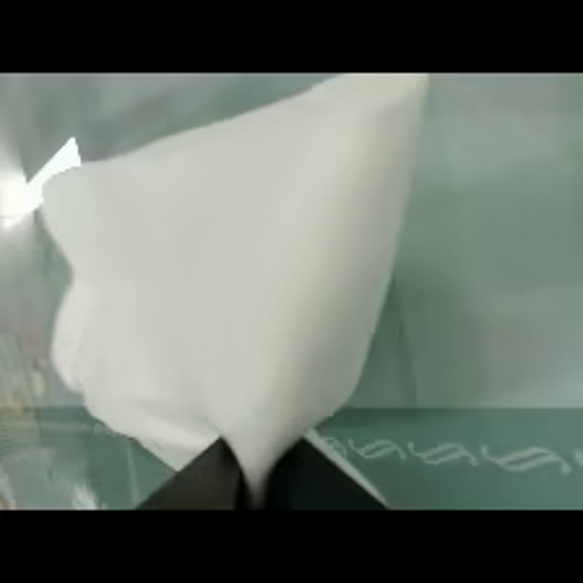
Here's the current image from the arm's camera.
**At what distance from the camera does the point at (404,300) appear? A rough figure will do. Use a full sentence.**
In camera coordinates, the point at (404,300) has a depth of 23 cm.

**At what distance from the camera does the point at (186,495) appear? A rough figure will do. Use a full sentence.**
In camera coordinates, the point at (186,495) has a depth of 14 cm.

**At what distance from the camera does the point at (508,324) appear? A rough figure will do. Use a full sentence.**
In camera coordinates, the point at (508,324) has a depth of 20 cm.

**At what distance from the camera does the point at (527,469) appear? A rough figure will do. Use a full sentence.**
In camera coordinates, the point at (527,469) has a depth of 21 cm.

